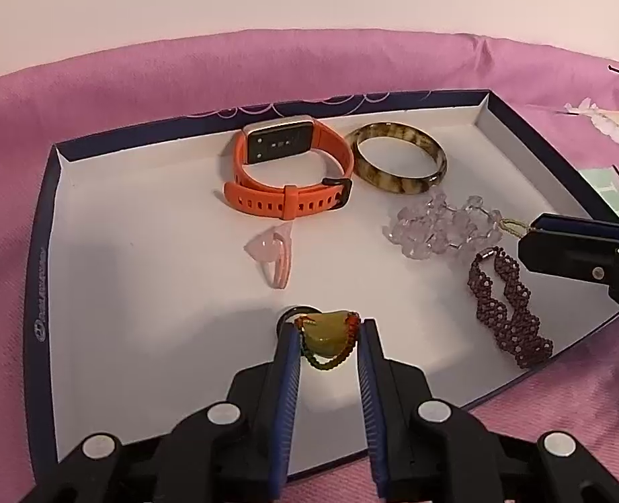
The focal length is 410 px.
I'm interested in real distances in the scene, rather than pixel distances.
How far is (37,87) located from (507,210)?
0.327 m

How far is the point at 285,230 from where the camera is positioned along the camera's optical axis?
20.3cm

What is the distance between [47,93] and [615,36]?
63.4 cm

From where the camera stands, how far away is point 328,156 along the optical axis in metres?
0.244

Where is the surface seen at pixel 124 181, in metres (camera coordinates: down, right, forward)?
(-0.038, -0.104, 0.214)

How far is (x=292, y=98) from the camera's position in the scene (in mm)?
302

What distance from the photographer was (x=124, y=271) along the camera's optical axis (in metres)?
0.179

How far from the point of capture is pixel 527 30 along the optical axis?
345 millimetres

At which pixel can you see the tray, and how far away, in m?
(43,266), 0.152 m

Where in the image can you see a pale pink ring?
[274, 255]

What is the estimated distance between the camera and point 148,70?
9.95 inches

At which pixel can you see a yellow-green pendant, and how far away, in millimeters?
(325,334), 124 millimeters

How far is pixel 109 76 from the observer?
0.806 feet

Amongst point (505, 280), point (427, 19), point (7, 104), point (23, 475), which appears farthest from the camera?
point (427, 19)

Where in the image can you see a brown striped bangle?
[398,155]

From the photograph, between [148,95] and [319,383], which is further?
[148,95]

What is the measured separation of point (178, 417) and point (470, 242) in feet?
0.541

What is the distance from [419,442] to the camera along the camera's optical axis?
75mm

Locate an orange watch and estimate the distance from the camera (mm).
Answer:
(287,172), 232 mm

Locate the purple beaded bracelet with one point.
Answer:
(506, 306)

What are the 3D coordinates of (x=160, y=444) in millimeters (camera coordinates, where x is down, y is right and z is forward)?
(40, -31, 75)

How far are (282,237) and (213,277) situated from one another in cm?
3.9

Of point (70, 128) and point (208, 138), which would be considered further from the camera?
point (70, 128)
